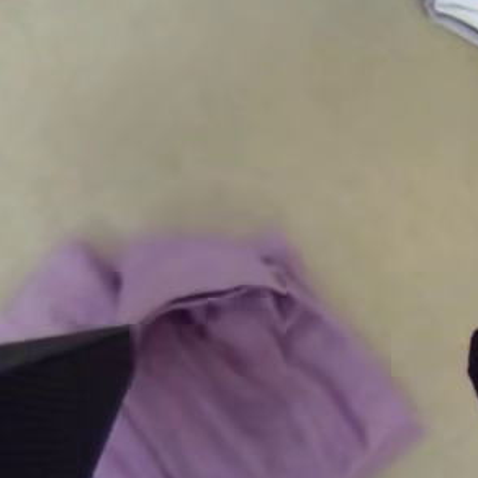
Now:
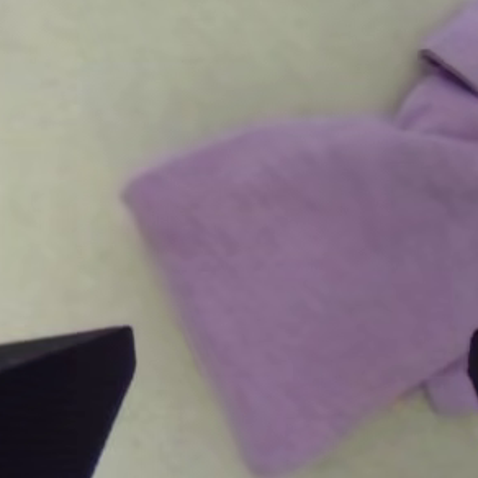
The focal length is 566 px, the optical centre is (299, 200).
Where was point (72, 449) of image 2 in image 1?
on the gripper
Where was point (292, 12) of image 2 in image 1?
out of view
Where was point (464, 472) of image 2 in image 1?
out of view
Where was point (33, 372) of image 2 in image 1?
on the gripper
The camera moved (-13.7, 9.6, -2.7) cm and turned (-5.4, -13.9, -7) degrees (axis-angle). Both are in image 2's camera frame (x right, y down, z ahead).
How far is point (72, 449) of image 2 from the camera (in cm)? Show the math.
In image 1: it moves with the camera, so can't triangulate
Estimated depth: about 8.1 cm
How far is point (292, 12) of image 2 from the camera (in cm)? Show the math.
In image 1: out of view, so can't triangulate
Estimated depth: about 27.2 cm
